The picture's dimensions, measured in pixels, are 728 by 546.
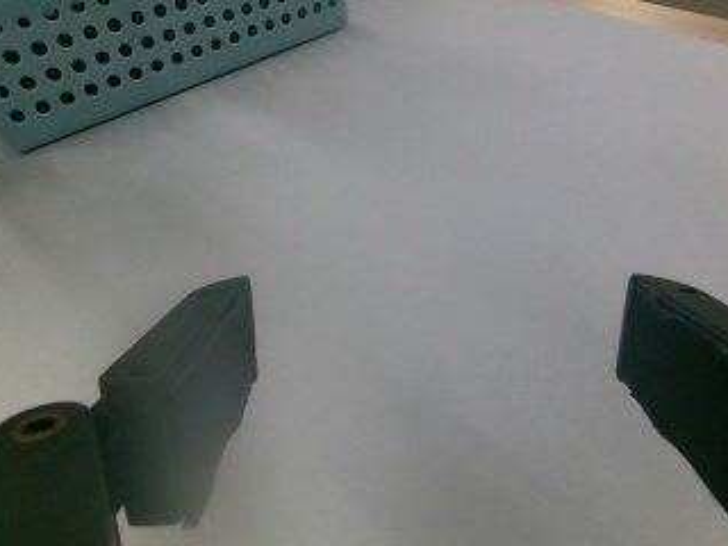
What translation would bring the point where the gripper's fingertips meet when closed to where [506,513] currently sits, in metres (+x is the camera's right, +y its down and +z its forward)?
(0.028, 0.066, 0.035)

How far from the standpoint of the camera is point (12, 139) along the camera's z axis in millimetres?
317

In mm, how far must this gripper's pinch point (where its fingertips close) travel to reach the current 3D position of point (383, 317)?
93

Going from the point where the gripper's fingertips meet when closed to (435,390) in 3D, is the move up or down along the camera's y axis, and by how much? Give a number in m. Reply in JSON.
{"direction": "down", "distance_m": 0.036}

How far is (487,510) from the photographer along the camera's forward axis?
14.7 centimetres

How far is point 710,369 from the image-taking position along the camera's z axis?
71 mm

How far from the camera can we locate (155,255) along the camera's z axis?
0.810ft

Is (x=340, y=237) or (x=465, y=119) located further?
(x=465, y=119)

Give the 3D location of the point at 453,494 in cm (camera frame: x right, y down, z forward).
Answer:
(2.8, 6.9, 15.2)

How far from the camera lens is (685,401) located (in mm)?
77

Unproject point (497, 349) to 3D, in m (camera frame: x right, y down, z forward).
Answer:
(0.051, 0.029, 0.186)

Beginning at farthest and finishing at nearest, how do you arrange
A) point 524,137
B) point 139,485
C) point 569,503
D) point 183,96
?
1. point 183,96
2. point 524,137
3. point 569,503
4. point 139,485

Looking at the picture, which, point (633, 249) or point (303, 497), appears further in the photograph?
point (633, 249)

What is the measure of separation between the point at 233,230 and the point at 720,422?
22.2cm

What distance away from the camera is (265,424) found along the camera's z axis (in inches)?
6.97

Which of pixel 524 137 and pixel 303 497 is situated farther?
pixel 524 137

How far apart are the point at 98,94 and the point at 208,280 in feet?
0.613

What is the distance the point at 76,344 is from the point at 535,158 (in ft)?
0.784

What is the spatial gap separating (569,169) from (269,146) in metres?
0.174

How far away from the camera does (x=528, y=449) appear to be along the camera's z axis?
15.8 centimetres

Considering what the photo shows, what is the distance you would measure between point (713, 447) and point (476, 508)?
3.60 inches

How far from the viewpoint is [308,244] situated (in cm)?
23.9

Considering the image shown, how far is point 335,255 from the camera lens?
9.12 inches

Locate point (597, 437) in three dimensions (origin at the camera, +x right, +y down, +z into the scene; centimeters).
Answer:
(7.7, 5.4, 15.8)

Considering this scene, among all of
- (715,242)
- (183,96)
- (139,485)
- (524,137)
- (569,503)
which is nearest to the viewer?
(139,485)

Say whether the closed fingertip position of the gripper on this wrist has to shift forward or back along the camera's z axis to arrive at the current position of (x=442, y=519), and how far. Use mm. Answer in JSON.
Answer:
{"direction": "forward", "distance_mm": 36}

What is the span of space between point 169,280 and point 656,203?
0.762 feet
